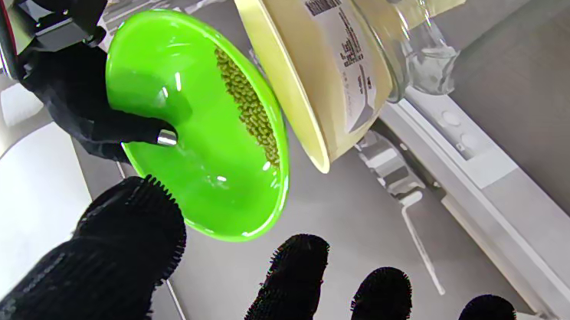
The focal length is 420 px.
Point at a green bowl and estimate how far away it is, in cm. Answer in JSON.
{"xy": [215, 171], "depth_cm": 35.0}
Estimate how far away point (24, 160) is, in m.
0.685
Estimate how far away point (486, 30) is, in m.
0.192
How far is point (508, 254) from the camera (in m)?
0.462
